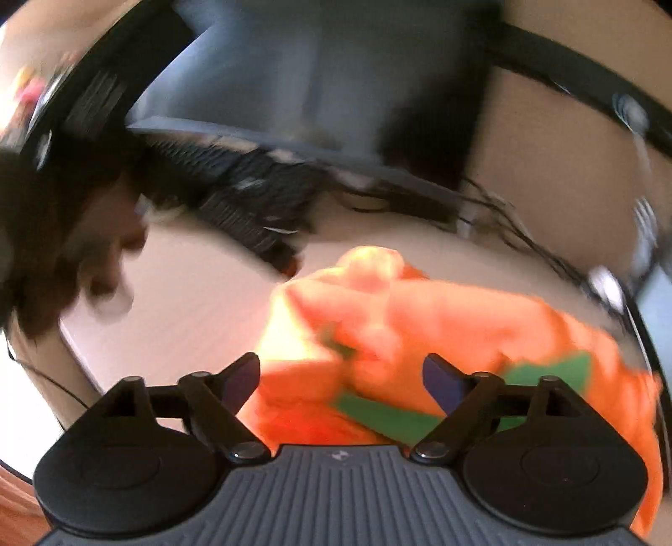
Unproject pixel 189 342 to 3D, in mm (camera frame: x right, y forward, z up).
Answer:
(-122, 228, -48)

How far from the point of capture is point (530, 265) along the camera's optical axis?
43.6 centimetres

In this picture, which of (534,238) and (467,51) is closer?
(467,51)

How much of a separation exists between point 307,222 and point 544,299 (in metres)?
0.346

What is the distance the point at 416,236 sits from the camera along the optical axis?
1.438 feet

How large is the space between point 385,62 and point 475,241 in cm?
30.3

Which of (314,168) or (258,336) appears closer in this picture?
(258,336)

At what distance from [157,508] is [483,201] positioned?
1.614ft

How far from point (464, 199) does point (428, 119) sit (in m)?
0.100

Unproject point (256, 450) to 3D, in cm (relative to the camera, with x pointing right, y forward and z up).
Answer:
(-1.7, 5.5, -3.4)

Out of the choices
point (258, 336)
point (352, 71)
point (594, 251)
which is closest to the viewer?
point (258, 336)

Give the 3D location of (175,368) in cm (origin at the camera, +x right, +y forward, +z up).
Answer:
(-12.5, 20.6, -6.5)

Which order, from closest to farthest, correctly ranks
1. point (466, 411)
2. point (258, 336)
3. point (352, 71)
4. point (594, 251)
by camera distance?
point (466, 411)
point (258, 336)
point (352, 71)
point (594, 251)

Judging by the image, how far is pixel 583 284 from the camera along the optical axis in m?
0.405

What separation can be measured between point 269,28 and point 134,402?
46.8cm

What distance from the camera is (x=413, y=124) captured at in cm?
31.6

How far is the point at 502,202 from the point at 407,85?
262 millimetres

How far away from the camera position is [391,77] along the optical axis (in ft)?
0.985

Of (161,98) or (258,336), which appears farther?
(161,98)

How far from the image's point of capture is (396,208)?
19.51 inches

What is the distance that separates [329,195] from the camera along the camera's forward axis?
0.497 meters

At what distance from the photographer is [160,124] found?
48.0 cm

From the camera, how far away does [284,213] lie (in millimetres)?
375
